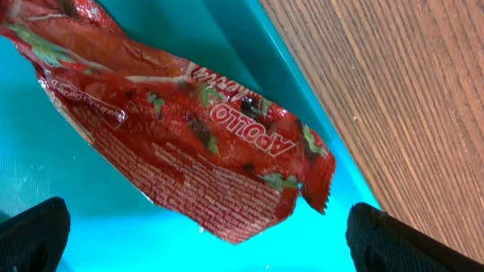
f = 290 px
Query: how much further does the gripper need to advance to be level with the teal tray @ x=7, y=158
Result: 0.024 m along the approach axis.
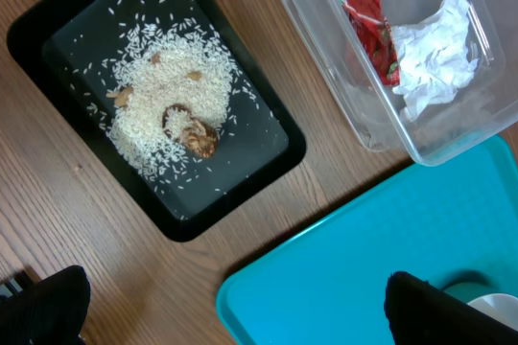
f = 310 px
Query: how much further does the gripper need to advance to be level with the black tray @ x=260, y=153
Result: 0.269 m along the approach axis.
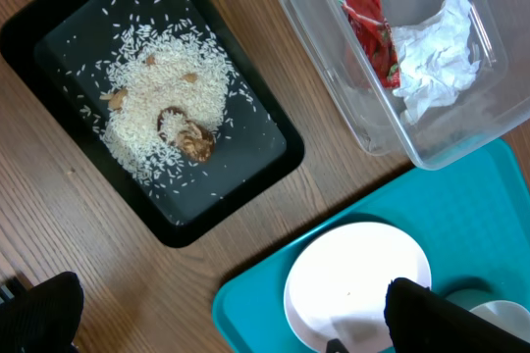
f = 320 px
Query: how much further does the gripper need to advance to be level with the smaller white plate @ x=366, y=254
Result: 0.247 m along the approach axis.
